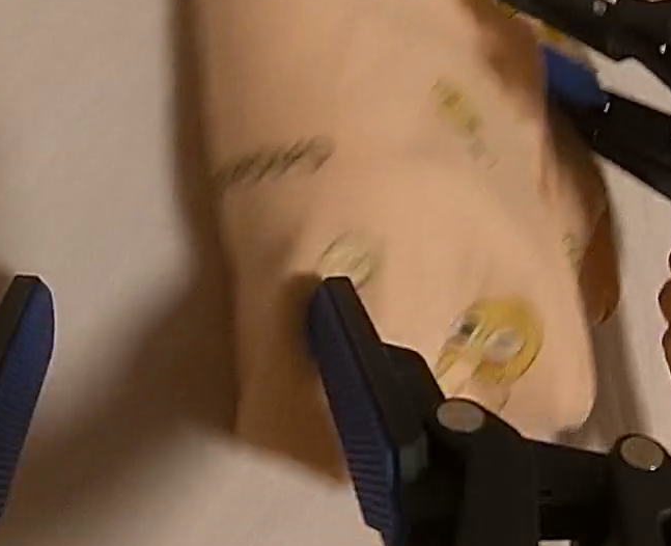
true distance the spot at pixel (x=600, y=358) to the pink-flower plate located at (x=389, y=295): Not found
the spot at pixel (x=126, y=139) distance from the peach garment located at (x=375, y=119): 0.06m
the spot at pixel (x=219, y=356) observed depth: 0.15m
